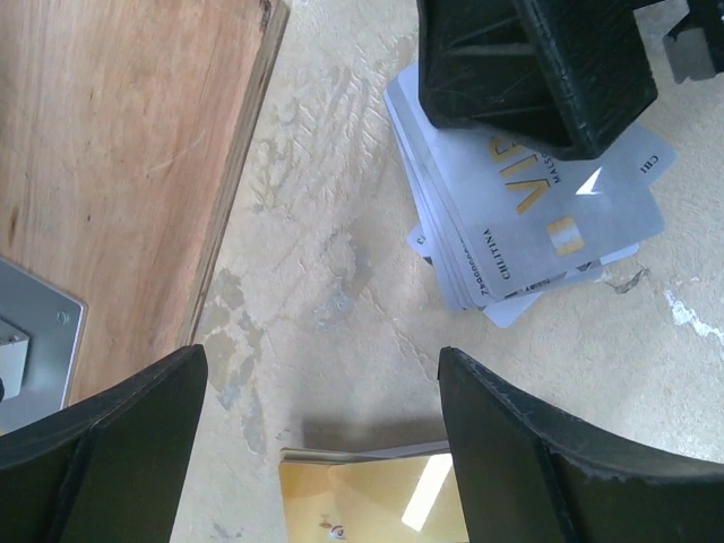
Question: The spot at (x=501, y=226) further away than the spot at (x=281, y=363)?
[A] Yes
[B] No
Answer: [B]

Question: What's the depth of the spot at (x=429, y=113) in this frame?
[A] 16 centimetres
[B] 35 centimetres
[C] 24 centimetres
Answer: [A]

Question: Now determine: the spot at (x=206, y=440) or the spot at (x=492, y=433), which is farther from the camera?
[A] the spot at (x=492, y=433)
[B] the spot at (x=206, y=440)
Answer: [B]

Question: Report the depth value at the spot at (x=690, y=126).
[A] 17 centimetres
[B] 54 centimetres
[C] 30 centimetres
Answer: [A]

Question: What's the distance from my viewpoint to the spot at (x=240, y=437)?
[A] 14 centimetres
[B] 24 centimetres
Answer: [B]

